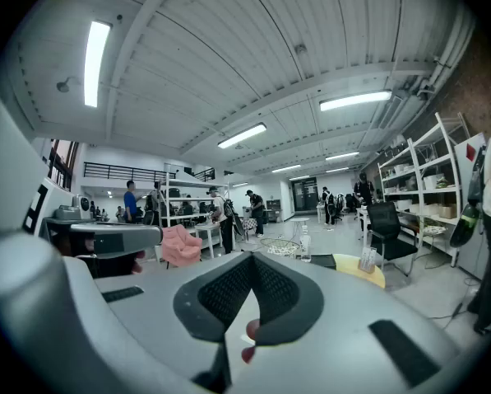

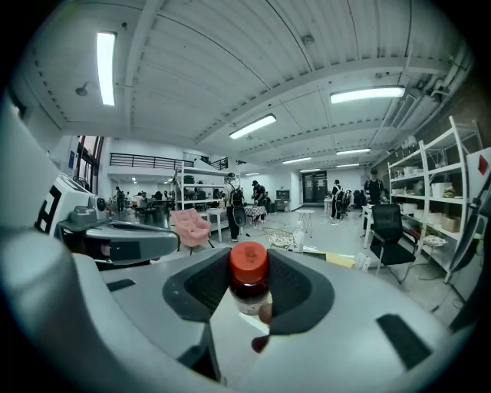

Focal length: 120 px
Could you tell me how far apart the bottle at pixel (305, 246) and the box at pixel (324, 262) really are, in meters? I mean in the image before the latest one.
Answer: 0.16 metres.
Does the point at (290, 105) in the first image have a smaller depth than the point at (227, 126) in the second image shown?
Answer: Yes.
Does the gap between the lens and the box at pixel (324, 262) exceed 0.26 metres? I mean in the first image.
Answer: Yes.
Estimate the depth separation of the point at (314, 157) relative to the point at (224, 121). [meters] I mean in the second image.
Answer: 2.33 metres.
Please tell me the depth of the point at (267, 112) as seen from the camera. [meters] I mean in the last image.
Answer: 2.27 metres.
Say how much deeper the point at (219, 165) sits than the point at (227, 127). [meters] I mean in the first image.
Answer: 2.36 metres.
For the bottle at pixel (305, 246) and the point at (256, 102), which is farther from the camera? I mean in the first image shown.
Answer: The point at (256, 102).
